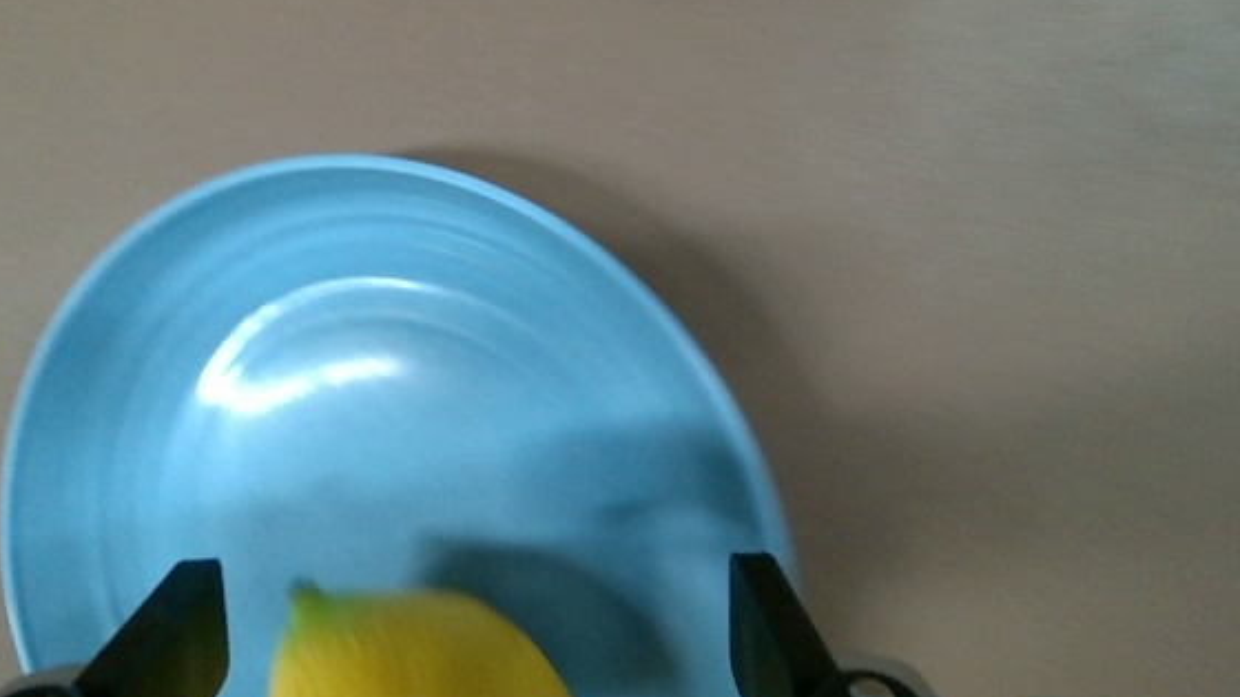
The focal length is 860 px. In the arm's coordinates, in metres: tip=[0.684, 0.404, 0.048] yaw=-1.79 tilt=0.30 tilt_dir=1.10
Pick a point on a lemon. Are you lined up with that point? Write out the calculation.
Lemon: at (401, 684)
Where the gripper would land: (539, 500)
Error right in the picture ~ -0.011 m
Error up in the picture ~ -0.019 m
Picture right, in the arm's axes = (cos(yaw), sin(yaw)) = (cos(-1.79), sin(-1.79)) = (-0.217, -0.976)
Picture up, in the arm's axes = (-sin(yaw), cos(yaw)) = (0.976, -0.217)
Move = error right * picture right + error up * picture up = -0.011 * (-0.217, -0.976) + (-0.019) * (0.976, -0.217) = (-0.016, 0.015) m
New position = tip + move = (0.684, 0.404) + (-0.016, 0.015) = (0.668, 0.419) m
Length of the move = sqrt((-0.016)**2 + 0.015**2) = 0.022 m
Lined up (within 0.02 m)? 0.022 >= 0.02, so no
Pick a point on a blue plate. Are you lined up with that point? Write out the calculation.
Blue plate: at (346, 372)
Where the gripper would land: (539, 500)
Error right in the picture ~ -0.050 m
Error up in the picture ~ 0.028 m
Picture right, in the arm's axes = (cos(yaw), sin(yaw)) = (cos(-1.79), sin(-1.79)) = (-0.217, -0.976)
Picture up, in the arm's axes = (-sin(yaw), cos(yaw)) = (0.976, -0.217)
Move = error right * picture right + error up * picture up = -0.050 * (-0.217, -0.976) + 0.028 * (0.976, -0.217) = (0.038, 0.043) m
New position = tip + move = (0.684, 0.404) + (0.038, 0.043) = (0.722, 0.447) m
Length of the move = sqrt(0.038**2 + 0.043**2) = 0.057 m
Lined up (within 0.02 m)? 0.057 >= 0.02, so no
